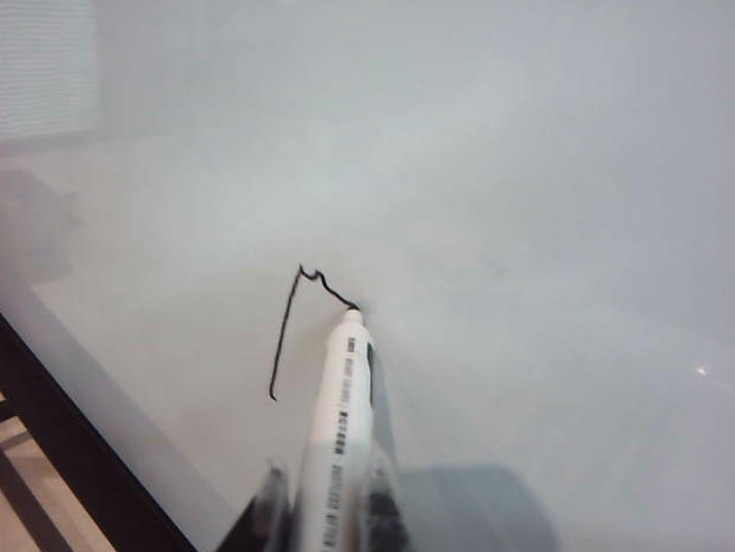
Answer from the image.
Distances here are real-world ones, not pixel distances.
Estimate the distance that separates the spot at 440,263 and the spot at 313,186.
Answer: about 0.056 m
Which sits closer to the camera, the spot at 32,536 or the spot at 544,518, in this frame?
Answer: the spot at 544,518
dist the spot at 686,253 to the spot at 654,191?
Answer: about 0.015 m
Kindly provide the distance between the spot at 32,536 and the spot at 544,518.
Answer: about 0.937 m
Next: depth of the spot at 313,186 minus depth of the spot at 686,253.
Answer: about 0.071 m
